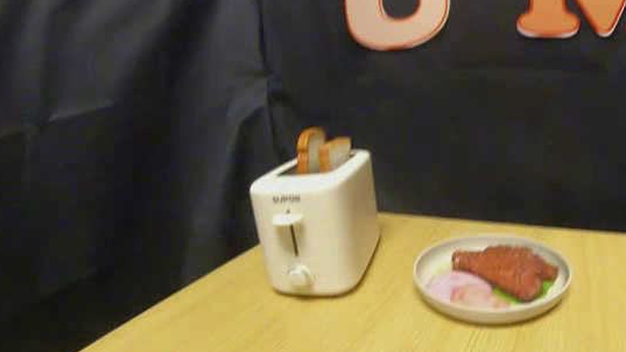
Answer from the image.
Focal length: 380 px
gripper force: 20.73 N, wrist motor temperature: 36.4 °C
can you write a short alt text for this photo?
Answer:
a white toaster with bread sticking out sits beside a plate of food on a wooden table, in front of a black cloth backdrop.
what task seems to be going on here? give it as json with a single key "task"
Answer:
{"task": "preparing or serving food"}
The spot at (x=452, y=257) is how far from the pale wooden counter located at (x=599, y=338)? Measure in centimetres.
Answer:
25.3 cm
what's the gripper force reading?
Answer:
20.73 N
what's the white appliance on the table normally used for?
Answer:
toasting bread
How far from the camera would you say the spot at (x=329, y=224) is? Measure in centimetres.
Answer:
47.5 cm
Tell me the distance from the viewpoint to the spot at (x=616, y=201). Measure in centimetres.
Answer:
51.4 cm
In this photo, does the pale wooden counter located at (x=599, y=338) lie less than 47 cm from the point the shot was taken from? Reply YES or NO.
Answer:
YES
